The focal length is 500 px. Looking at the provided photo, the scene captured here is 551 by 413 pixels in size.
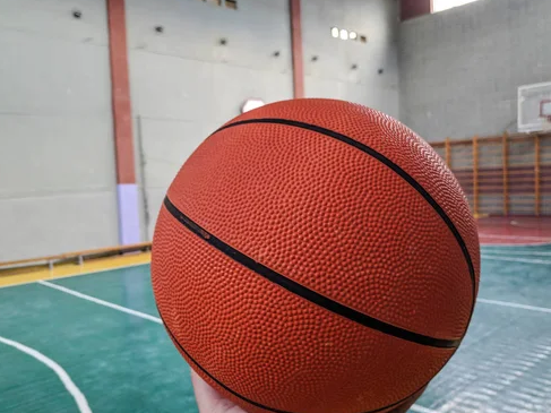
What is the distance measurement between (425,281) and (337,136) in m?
0.38

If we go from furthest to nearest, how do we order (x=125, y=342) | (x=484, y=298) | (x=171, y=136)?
(x=171, y=136), (x=484, y=298), (x=125, y=342)

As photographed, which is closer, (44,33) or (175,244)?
(175,244)

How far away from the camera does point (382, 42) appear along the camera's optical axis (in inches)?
511

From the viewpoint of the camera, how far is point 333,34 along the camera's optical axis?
11523 millimetres

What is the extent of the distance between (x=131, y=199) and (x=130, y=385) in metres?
5.60

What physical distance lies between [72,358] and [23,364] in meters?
0.29

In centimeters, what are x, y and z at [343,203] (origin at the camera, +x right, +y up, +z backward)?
(14, 1, -104)

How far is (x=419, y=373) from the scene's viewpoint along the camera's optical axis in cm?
118

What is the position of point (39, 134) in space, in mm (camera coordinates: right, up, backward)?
(-3320, 1015, -7037)

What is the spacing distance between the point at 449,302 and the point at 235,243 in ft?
1.65

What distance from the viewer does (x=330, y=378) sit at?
3.41 feet

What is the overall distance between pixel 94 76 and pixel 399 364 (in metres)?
7.54

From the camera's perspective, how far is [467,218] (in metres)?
1.28

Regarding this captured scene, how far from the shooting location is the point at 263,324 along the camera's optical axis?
3.40ft

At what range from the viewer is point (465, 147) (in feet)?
41.2

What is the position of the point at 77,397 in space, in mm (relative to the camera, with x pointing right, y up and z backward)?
(-1031, -996, -2575)

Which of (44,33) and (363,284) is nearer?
(363,284)

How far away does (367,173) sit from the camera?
1110mm

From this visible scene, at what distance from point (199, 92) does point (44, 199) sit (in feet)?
10.8

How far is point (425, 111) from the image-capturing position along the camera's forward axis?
42.8 feet

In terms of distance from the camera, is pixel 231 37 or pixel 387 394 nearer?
pixel 387 394

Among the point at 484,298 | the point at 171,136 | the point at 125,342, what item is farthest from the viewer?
the point at 171,136
